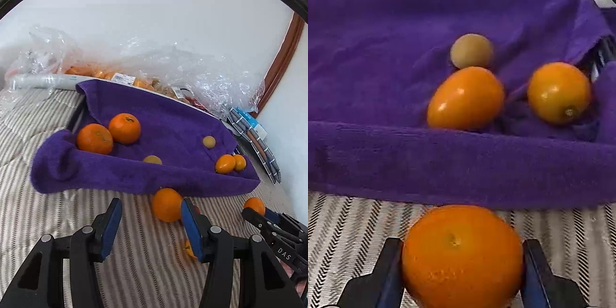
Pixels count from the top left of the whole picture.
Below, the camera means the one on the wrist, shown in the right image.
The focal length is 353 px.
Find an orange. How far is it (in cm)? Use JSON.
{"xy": [463, 264], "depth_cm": 10.0}
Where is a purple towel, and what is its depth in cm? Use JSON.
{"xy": [387, 164], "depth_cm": 15.4}
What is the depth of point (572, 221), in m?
0.15
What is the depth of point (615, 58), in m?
0.20
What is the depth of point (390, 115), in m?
0.21
